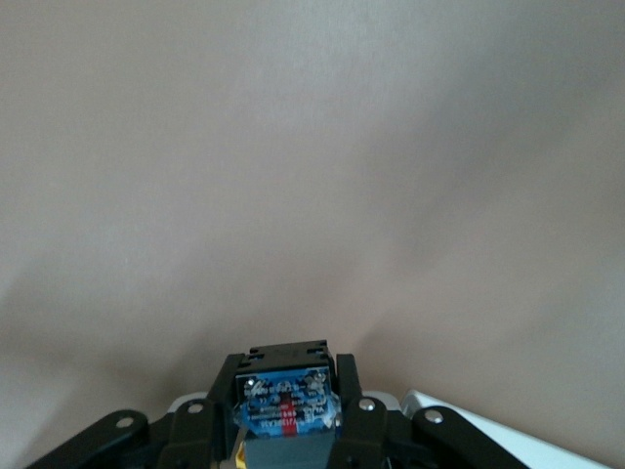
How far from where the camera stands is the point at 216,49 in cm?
28.0

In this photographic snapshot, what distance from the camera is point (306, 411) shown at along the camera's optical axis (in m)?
0.123

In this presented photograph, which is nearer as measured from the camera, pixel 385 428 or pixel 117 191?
pixel 385 428

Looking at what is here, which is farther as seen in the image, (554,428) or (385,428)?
(554,428)

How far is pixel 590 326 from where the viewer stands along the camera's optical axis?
1.106 ft

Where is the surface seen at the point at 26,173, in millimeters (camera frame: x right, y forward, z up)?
(-222, 289, 48)

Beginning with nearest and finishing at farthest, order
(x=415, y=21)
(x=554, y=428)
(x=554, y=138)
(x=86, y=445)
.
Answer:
(x=86, y=445) < (x=415, y=21) < (x=554, y=138) < (x=554, y=428)

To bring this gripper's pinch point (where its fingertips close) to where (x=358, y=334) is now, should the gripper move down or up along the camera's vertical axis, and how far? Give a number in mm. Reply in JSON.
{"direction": "down", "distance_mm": 26}

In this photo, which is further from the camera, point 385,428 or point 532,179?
point 532,179

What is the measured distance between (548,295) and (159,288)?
0.335 meters

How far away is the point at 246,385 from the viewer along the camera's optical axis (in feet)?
0.410

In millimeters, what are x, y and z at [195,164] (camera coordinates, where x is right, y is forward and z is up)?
(-93, 295, 56)

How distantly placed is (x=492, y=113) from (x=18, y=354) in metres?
0.441

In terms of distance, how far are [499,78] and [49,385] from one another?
45.3 centimetres

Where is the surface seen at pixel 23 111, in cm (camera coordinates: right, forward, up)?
(-21.8, 28.1, 9.3)

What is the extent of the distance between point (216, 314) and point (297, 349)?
0.620 feet

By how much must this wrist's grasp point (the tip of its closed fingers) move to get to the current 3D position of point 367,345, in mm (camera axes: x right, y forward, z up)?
(57, 166, -36)

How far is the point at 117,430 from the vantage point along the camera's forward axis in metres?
0.103

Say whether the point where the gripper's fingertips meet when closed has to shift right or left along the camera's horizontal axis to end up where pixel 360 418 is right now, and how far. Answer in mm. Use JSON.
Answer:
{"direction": "right", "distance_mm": 24}

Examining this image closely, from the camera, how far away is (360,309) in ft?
1.062

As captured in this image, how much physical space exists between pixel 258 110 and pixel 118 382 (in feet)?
0.850

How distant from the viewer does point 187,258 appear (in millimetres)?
308

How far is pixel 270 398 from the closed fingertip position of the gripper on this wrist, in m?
0.041

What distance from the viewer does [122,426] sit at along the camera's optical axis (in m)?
0.105

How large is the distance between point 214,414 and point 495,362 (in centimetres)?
30.4

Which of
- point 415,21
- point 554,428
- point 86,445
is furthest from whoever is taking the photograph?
point 554,428

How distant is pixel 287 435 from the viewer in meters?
0.122
